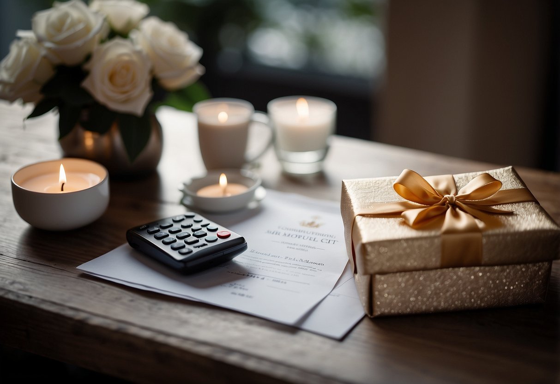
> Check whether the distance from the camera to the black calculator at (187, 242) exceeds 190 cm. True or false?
false
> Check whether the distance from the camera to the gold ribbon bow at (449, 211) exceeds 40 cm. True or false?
true
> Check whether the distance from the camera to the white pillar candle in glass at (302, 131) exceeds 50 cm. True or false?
true
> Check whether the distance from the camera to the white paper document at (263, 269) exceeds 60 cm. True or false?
true
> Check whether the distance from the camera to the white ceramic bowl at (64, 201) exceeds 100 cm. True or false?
false
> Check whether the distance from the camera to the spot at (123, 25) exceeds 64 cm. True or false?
true
